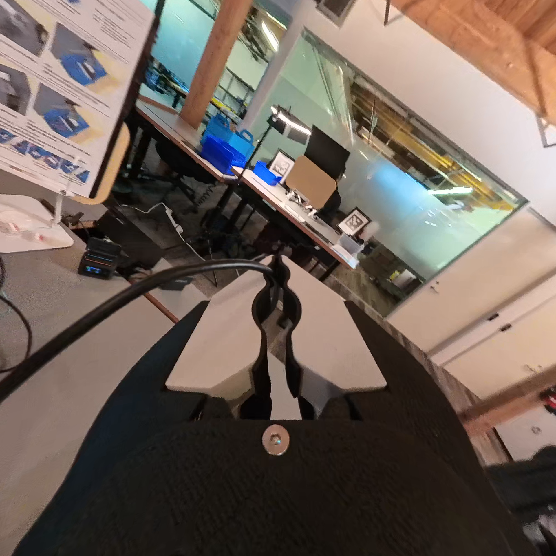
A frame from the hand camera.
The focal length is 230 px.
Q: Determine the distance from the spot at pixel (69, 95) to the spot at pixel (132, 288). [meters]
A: 0.71
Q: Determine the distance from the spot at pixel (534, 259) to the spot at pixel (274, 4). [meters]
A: 4.88
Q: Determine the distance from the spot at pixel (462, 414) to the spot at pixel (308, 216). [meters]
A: 3.02
